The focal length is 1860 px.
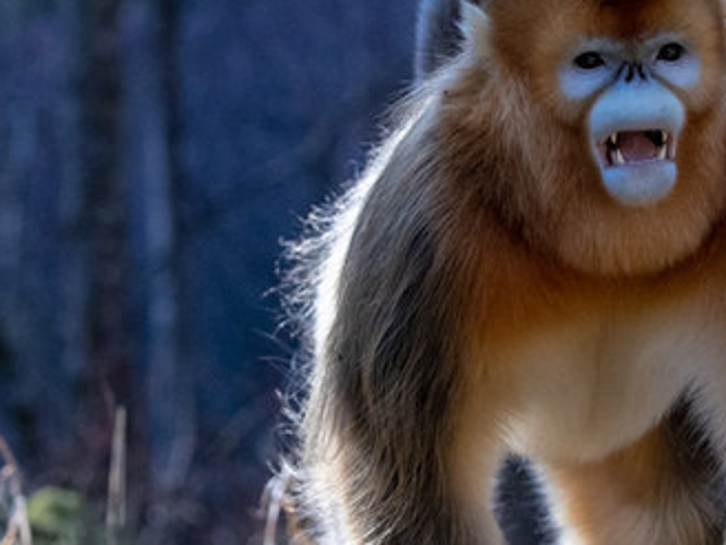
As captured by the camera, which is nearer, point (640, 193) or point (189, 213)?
point (640, 193)

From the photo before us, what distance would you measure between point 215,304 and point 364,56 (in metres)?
3.87

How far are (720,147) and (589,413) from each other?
526mm

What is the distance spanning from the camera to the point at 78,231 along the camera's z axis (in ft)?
32.5

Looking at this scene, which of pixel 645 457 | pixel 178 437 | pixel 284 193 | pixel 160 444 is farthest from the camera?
pixel 284 193

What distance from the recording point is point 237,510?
371 inches

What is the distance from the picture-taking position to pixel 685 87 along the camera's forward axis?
2574 mm

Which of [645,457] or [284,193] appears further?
[284,193]

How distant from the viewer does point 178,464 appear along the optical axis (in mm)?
10190

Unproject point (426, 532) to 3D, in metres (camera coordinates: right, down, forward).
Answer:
(0.09, 0.39, 2.76)

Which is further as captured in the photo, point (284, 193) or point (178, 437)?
point (284, 193)

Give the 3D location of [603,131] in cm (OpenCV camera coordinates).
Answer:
(32, -19, 249)

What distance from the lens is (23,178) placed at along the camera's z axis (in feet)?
81.0

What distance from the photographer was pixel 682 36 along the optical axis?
2.58 metres

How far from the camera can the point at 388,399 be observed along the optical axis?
2.75 metres

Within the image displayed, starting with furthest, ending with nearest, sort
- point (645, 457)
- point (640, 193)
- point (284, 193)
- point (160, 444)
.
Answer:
point (284, 193)
point (160, 444)
point (645, 457)
point (640, 193)

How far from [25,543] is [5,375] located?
5.01 meters

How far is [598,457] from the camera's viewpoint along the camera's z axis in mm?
3117

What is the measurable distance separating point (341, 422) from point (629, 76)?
720 mm

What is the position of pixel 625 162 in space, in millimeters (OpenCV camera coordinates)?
(352, -148, 2480)

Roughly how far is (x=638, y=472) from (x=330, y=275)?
2.20ft

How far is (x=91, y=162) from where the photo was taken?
972 centimetres

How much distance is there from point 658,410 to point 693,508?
328 mm
